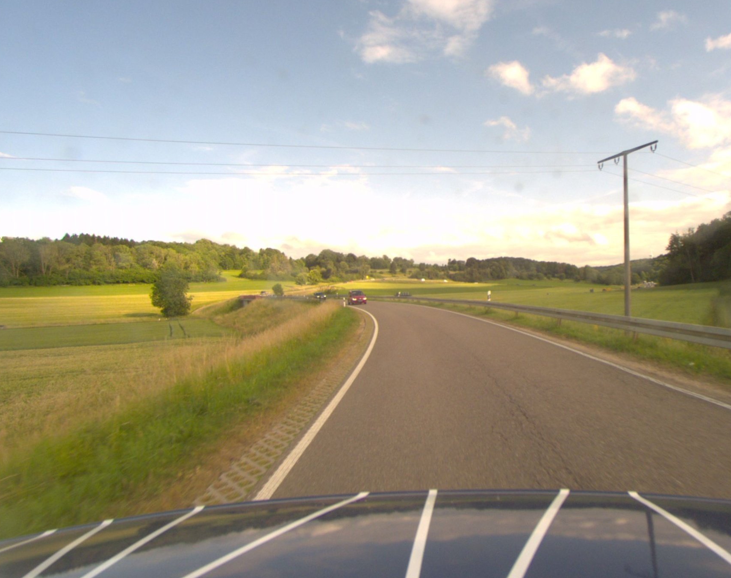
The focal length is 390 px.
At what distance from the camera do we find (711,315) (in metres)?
59.0

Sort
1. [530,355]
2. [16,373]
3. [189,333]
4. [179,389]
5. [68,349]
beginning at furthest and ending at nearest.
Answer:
[189,333]
[68,349]
[16,373]
[530,355]
[179,389]

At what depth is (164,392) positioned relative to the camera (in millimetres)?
7335

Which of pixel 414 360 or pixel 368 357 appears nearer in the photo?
pixel 414 360

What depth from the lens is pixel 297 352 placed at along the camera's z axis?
12.7 metres

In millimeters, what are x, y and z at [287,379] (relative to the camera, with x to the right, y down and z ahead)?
(-1436, 1765, 7954)

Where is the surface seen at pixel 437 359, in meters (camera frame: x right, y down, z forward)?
(1.75, 1.67, 9.04)

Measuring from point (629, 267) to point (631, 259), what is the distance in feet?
2.25

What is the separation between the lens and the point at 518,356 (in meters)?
8.61

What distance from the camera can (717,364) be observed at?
85.8 ft

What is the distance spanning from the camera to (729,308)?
6625 centimetres

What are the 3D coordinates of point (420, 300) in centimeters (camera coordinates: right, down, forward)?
(586, 119, 3958)

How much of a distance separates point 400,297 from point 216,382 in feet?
129

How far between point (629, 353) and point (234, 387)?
27.1 feet

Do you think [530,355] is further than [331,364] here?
No

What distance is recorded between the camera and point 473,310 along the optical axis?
76.1 ft

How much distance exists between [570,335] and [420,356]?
15.0ft

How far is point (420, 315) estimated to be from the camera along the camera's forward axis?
23.9m

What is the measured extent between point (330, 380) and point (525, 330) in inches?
320

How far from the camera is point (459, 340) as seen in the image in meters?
11.9

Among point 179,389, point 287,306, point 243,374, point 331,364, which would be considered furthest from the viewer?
point 287,306

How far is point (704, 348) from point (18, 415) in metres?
26.1

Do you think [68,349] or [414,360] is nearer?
[414,360]
